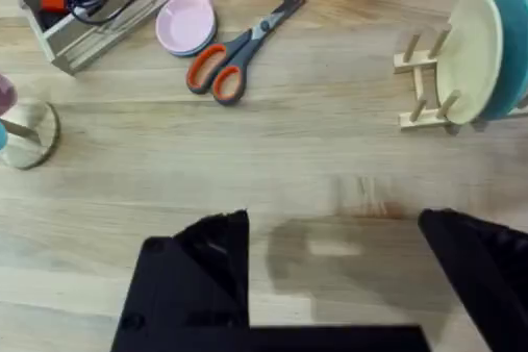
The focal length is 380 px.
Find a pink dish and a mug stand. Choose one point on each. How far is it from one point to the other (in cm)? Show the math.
Pink dish: at (186, 24), depth ≈ 49.0 cm
Mug stand: at (20, 130), depth ≈ 50.5 cm
Difference across the image ≈ 26.2 cm
Depth difference = 50.5 - 49.0 = 1.5 cm
Total distance = √(difference across the image² + depth difference²) = √(26.2² + 1.5²) = 26.2 cm
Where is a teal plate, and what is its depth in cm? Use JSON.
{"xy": [520, 52], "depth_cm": 30.4}
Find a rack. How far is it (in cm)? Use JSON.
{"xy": [429, 99], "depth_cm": 40.8}
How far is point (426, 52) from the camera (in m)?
0.409
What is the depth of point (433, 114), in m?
0.397
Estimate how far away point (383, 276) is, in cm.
40.0
